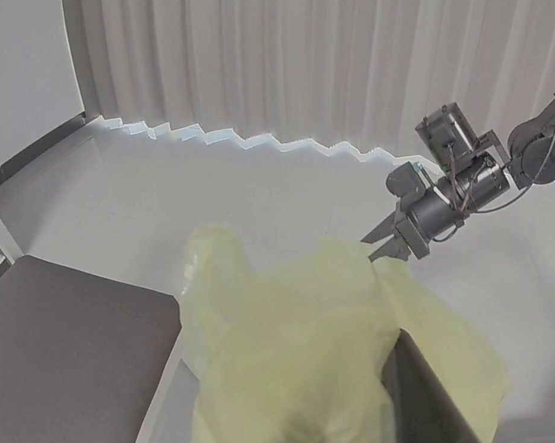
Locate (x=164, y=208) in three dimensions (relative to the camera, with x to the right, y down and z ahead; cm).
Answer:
(-46.9, -4.6, 130.6)

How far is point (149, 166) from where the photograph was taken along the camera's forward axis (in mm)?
1564

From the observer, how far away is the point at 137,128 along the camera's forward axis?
1.90 metres

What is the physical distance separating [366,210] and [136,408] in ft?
3.40

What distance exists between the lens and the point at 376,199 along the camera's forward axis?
123.8cm

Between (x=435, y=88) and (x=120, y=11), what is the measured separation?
67.51 inches

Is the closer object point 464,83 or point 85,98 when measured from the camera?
point 464,83

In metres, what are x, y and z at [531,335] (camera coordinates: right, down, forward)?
(0.720, 0.379, 0.707)

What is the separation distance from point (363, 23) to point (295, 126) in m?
0.62

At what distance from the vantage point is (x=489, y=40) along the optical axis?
36.31 inches

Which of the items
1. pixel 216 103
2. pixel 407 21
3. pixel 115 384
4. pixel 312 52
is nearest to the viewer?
pixel 115 384

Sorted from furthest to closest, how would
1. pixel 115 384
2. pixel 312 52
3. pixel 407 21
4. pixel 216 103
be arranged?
pixel 216 103 → pixel 312 52 → pixel 407 21 → pixel 115 384

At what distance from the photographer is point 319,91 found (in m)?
1.38

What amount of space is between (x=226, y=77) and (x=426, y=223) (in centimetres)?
148.3

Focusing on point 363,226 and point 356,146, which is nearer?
point 363,226

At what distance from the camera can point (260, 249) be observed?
109.5 centimetres

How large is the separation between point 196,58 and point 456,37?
1253 mm

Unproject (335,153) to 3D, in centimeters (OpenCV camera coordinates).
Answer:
(28.7, -34.2, 153.7)

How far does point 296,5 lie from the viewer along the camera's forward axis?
1.15 meters

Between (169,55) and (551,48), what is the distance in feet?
6.08

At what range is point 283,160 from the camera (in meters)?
1.52

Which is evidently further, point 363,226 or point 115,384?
point 363,226

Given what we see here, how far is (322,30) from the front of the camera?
118.7 cm
